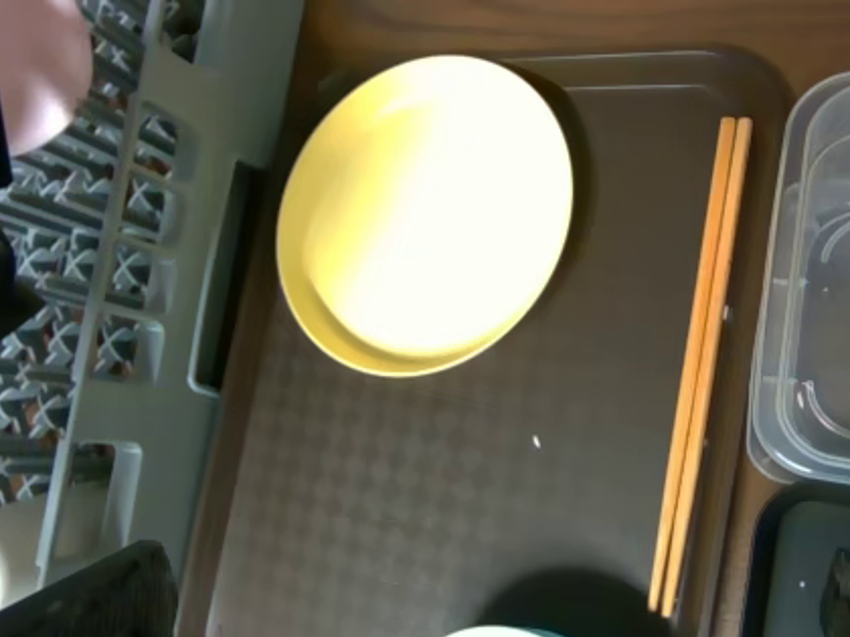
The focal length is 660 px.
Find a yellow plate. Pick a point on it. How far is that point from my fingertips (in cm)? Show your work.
Where the fingertips would meet: at (488, 602), depth: about 9.5 cm
Yellow plate: at (426, 209), depth: about 38.4 cm
Ahead = object depth - fingertip depth = 38.4 - 9.5 = 28.9 cm
Right of the fingertips: about -3.7 cm
Down from the fingertips: about -12.4 cm
Straight-line distance = sqrt(ahead^2 + right^2 + down^2) = sqrt(28.9^2 + (-3.7)^2 + (-12.4)^2) = 31.7 cm
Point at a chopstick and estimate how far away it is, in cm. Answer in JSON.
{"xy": [731, 199], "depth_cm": 31.5}
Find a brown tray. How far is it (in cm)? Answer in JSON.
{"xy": [426, 506], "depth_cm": 35.8}
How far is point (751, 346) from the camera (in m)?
0.303
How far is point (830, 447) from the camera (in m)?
0.286
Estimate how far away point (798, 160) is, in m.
0.298
